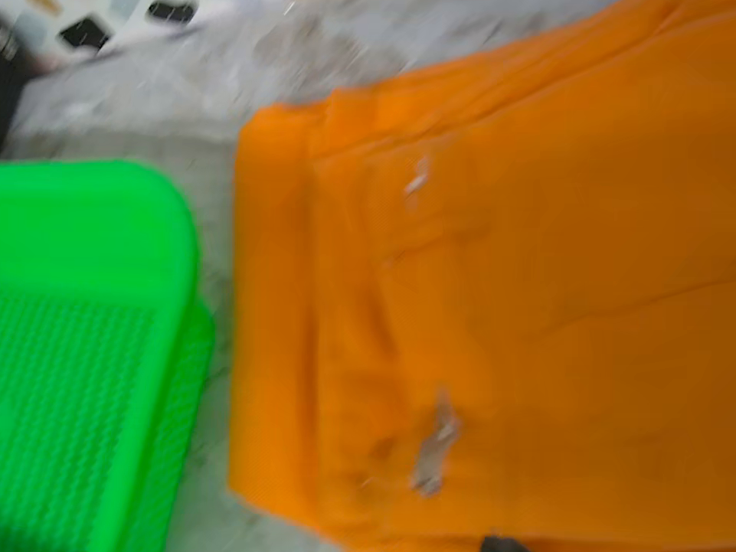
In this image, which is closer: point (518, 433) or point (80, 547)? Reply in plain English.
Depth-wise, of point (518, 433) and point (80, 547), the nearer is point (518, 433).
which is deeper point (510, 409) or point (16, 174)
Reply in plain English.
Of the pair point (510, 409) and point (16, 174), the one farther out is point (16, 174).
What is the distance between the camera and point (393, 367)? Give it in mm. Reply in plain English.
The scene depth at point (393, 367) is 253 mm.
Please compute the straight-line distance between point (125, 166) and point (80, 547). Give it in mm. Reply in plain English.
The estimated distance from point (80, 547) to point (125, 166) is 204 mm.
From the camera, how far is point (125, 166)? Give it in mm. Reply in plain English.
The scene depth at point (125, 166) is 244 mm.
how far between point (577, 244) and point (393, 367)
Give it in mm. Reply in plain English.
Straight-line distance, point (577, 244) to point (393, 367): 93 mm.
Estimate depth: point (577, 244). Give it in mm. Reply in plain English.
The depth of point (577, 244) is 254 mm.
